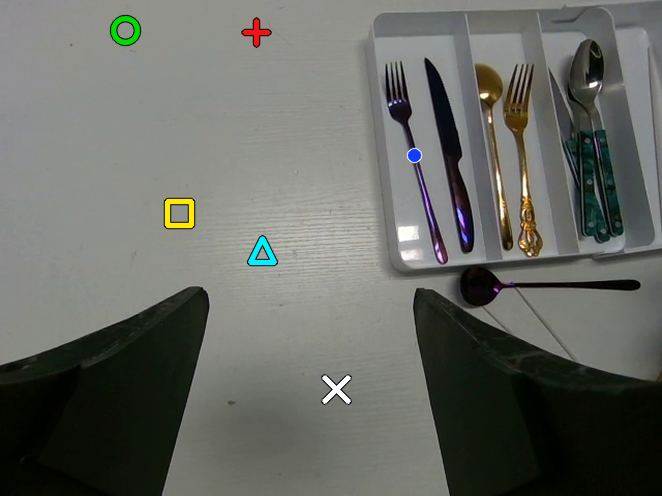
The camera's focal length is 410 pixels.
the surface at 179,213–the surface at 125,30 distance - 8 inches
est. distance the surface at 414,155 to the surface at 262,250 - 7 inches
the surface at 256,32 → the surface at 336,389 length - 15 inches
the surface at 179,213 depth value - 16 inches
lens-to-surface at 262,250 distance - 16 inches
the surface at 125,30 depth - 17 inches
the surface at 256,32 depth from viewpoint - 17 inches
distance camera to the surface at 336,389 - 15 inches
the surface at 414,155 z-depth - 17 inches
